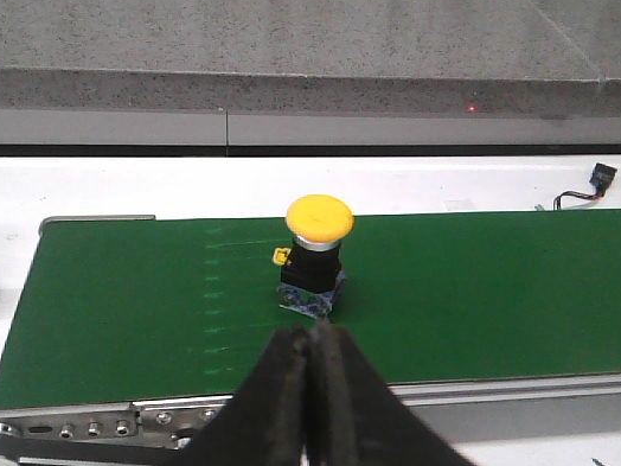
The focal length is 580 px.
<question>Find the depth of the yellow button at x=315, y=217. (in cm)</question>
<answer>32.8 cm</answer>
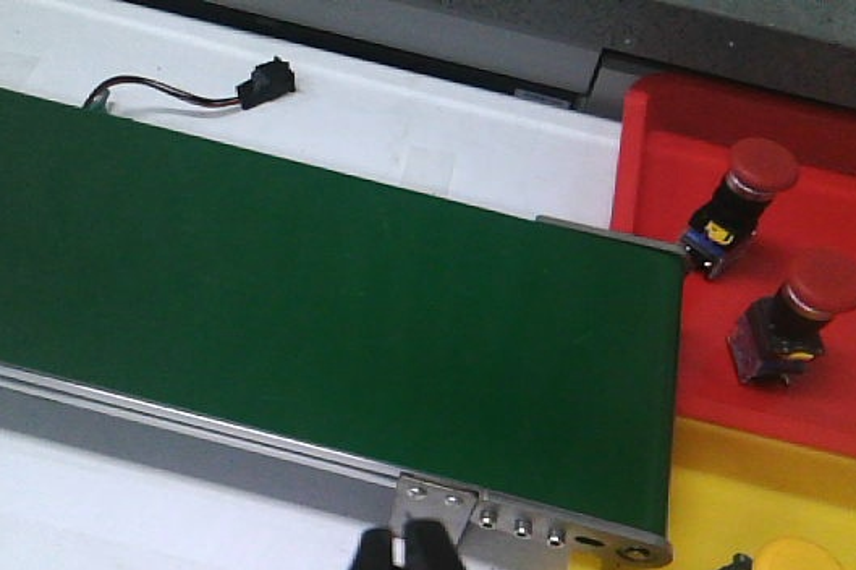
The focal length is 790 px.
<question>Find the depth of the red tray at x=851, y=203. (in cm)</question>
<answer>52.6 cm</answer>
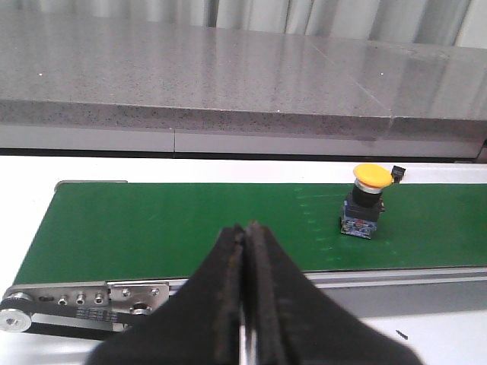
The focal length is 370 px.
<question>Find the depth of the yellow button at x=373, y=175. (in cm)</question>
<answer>38.8 cm</answer>
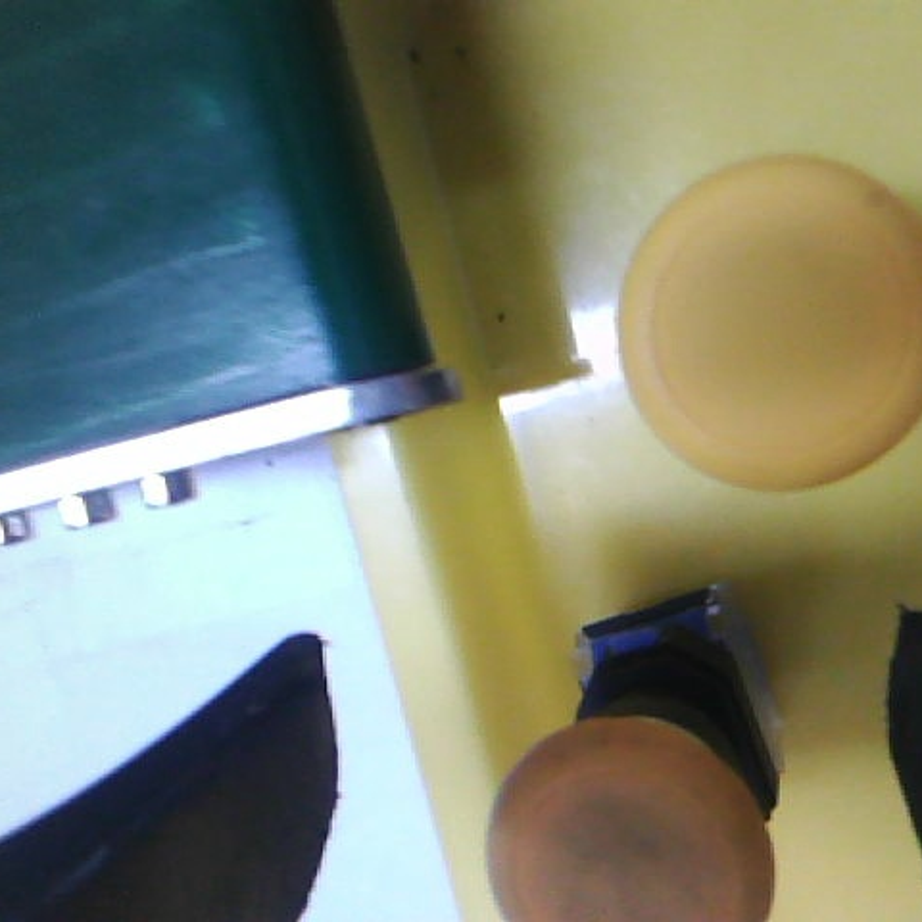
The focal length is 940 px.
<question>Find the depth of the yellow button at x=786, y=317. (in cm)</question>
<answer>11.1 cm</answer>
